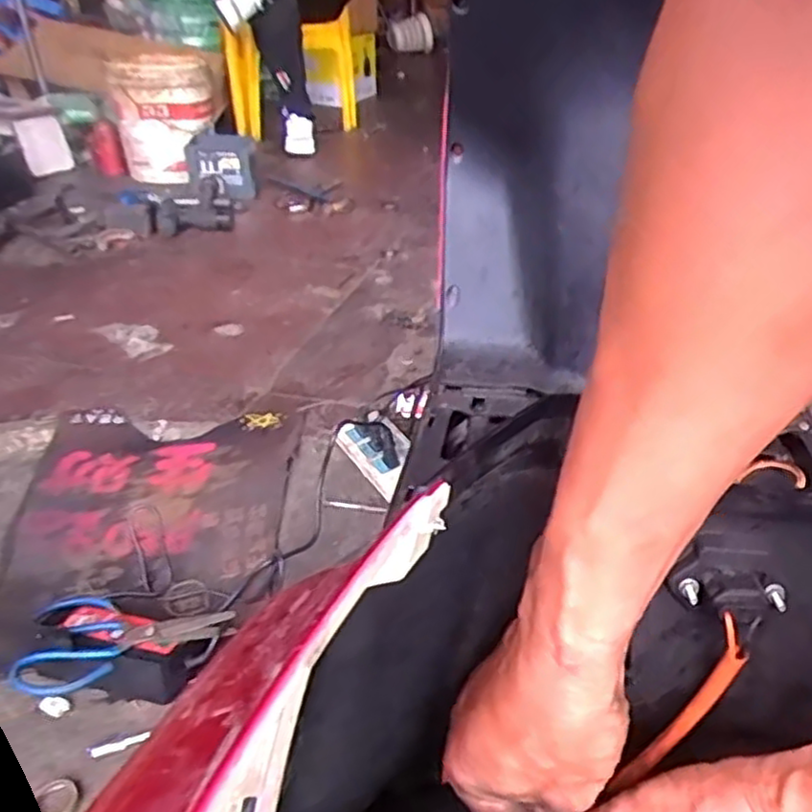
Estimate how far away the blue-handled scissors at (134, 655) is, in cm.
81.7
